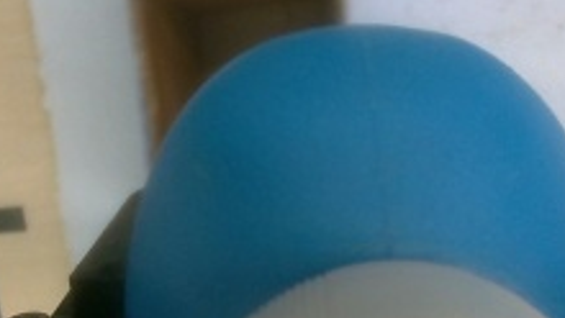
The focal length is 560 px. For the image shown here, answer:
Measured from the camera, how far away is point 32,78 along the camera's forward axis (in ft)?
1.420

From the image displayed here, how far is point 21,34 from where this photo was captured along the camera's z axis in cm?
43.0

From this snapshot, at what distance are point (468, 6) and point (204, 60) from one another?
0.646ft

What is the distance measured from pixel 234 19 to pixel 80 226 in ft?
0.662

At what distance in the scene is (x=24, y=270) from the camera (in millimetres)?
454

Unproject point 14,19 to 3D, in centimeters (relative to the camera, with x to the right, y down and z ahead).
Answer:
(-20.4, -10.6, 42.9)

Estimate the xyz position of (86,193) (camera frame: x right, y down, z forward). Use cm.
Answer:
(-15.4, 2.8, 43.5)

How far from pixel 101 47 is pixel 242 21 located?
108mm

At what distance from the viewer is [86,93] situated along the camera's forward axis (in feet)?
1.395

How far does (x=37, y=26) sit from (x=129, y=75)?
0.078 metres

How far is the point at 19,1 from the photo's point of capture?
427 mm

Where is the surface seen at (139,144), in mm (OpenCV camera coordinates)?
(-109, -10, 428)

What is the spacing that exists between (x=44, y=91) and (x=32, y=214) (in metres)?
0.101

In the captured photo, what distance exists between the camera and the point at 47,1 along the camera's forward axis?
420mm

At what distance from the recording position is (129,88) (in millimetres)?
424

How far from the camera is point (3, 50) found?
0.431 m

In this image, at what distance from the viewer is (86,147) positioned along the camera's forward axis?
430mm
